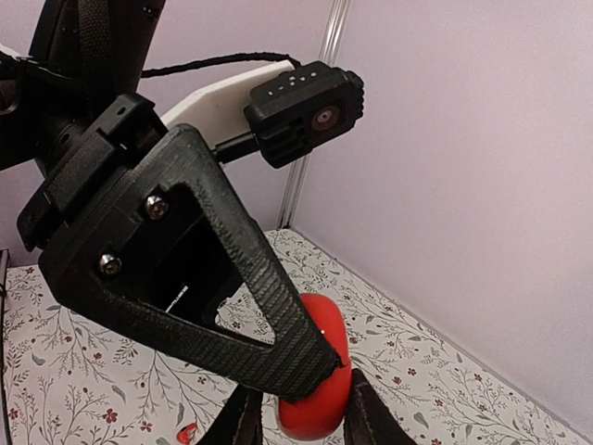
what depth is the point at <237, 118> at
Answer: 13.2 cm
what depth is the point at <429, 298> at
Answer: 61.6 cm
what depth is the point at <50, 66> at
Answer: 9.8 cm
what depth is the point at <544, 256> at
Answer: 43.7 cm
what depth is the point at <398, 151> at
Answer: 64.6 cm
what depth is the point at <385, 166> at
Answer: 67.3 cm
